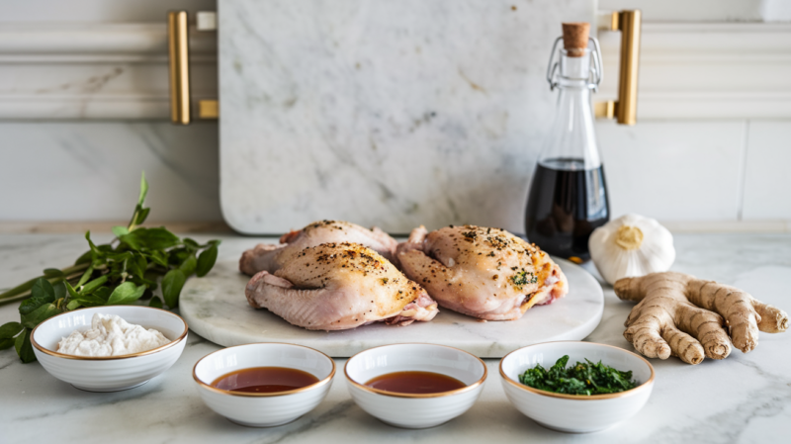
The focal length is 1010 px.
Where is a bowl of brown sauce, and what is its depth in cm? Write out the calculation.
Location: (415, 383)
Opposite edges: (347, 382), (483, 384)
Size in the image = sqrt((483 - 347)^2 + (384 - 382)^2) = 136 px
Physical size ≈ 8.7 cm
Distance from the camera = focal length * physical size / size in the image = 1010 * 8.7 / 136 = 64.6 cm
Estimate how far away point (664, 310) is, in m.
0.77
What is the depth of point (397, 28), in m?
1.02
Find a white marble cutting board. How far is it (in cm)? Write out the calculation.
Location: (450, 327)
Opposite edges: (183, 315), (598, 321)
Size in the image = sqrt((598 - 183)^2 + (321 - 315)^2) = 415 px
Physical size ≈ 31.8 cm
Distance from the camera = focal length * physical size / size in the image = 1010 * 31.8 / 415 = 77.4 cm
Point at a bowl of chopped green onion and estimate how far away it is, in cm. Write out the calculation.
Location: (575, 385)
Opposite edges: (502, 381), (653, 387)
Size in the image = sqrt((653 - 502)^2 + (387 - 381)^2) = 151 px
Physical size ≈ 9.4 cm
Distance from the camera = focal length * physical size / size in the image = 1010 * 9.4 / 151 = 62.9 cm
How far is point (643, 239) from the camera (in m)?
0.89
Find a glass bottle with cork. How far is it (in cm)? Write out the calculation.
Location: (569, 153)
Opposite edges: (563, 256), (578, 23)
Size in the image = sqrt((578 - 563)^2 + (256 - 23)^2) = 233 px
Physical size ≈ 22.0 cm
Distance from the camera = focal length * physical size / size in the image = 1010 * 22.0 / 233 = 95.4 cm
